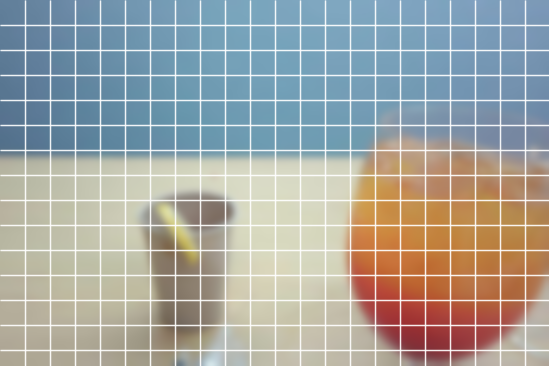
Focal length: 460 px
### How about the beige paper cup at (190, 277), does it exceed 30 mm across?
yes

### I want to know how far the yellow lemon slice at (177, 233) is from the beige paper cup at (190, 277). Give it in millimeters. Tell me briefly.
Roughly 51 mm.

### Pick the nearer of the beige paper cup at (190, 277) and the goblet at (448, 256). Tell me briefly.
The goblet, I think.

